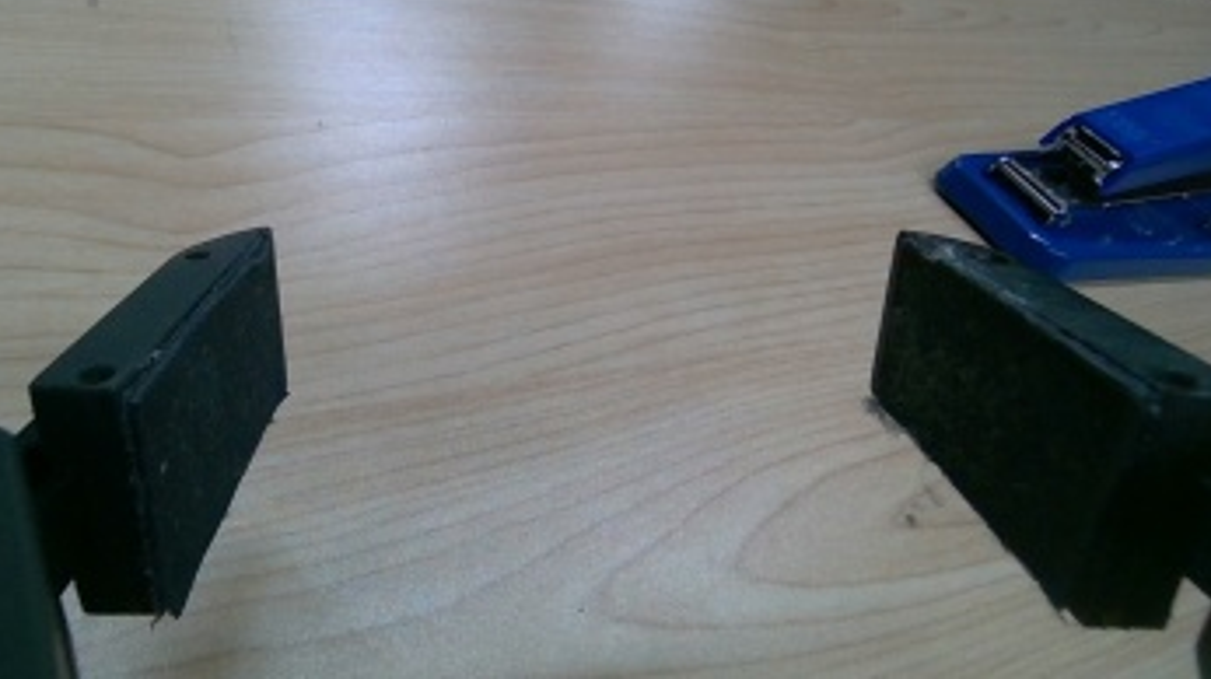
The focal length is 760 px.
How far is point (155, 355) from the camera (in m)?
0.068
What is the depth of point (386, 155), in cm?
19.0
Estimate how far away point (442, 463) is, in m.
0.133
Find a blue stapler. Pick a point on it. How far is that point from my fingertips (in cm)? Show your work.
Where the fingertips would meet: at (569, 309), depth ≈ 11.4 cm
Blue stapler: at (1114, 204), depth ≈ 22.9 cm
Forward = object depth − fingertip depth = 22.9 − 11.4 = 11.5 cm
Right of the fingertips ≈ 17.6 cm
Down from the fingertips ≈ -2.4 cm
Distance = √(forward² + right² + down²) = √(11.5² + 17.6² + (-2.4)²) = 21.2 cm
